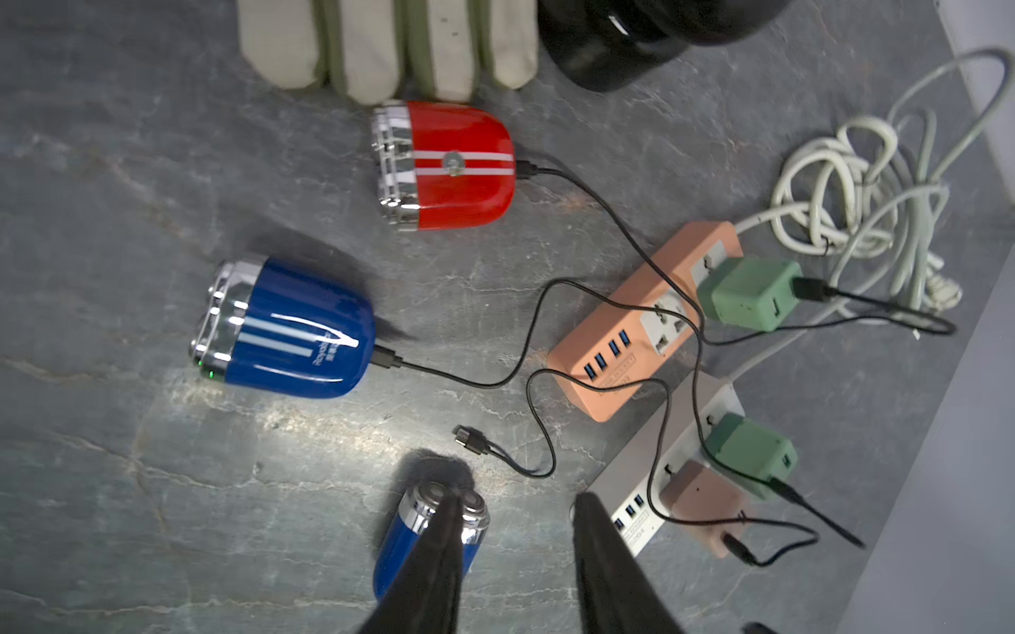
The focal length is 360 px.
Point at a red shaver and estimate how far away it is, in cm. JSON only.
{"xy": [442, 146], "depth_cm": 16.7}
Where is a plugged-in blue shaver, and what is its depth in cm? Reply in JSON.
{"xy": [287, 333], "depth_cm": 15.5}
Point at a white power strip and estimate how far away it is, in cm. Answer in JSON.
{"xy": [621, 483], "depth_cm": 26.9}
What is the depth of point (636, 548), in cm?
27.1
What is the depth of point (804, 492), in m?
0.415
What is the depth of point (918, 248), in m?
0.313
